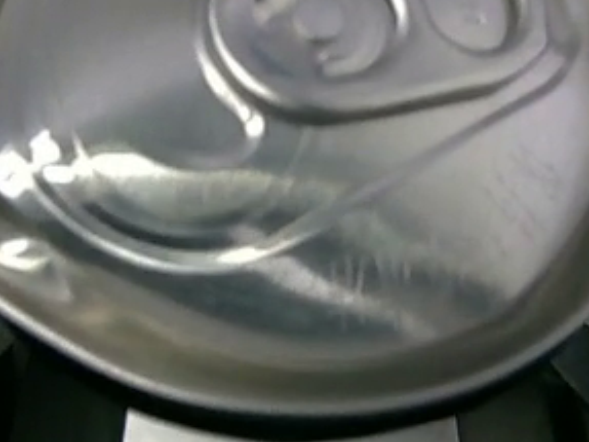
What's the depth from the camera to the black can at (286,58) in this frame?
88 millimetres
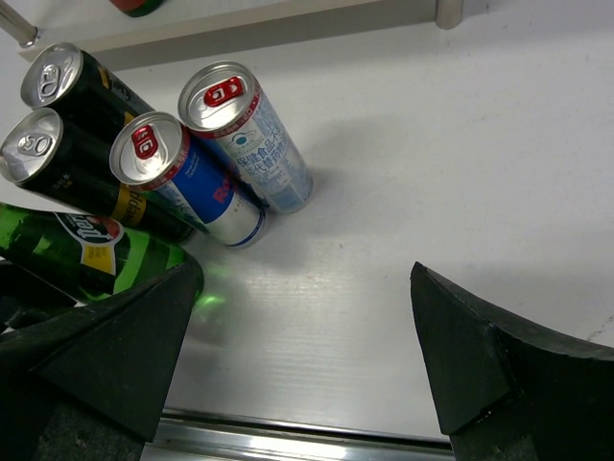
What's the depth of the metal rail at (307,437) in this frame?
274 millimetres
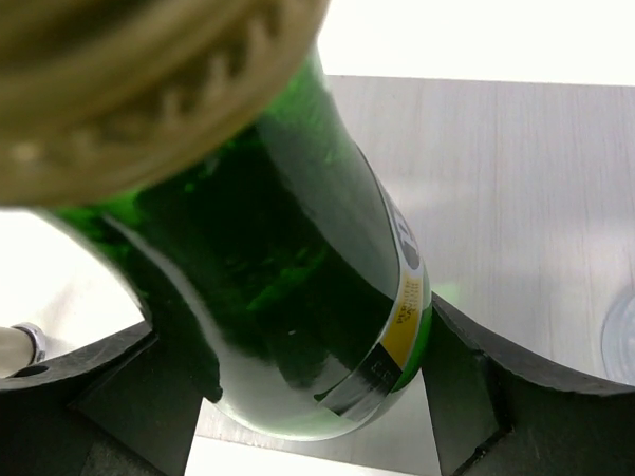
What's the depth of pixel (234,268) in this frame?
67 millimetres
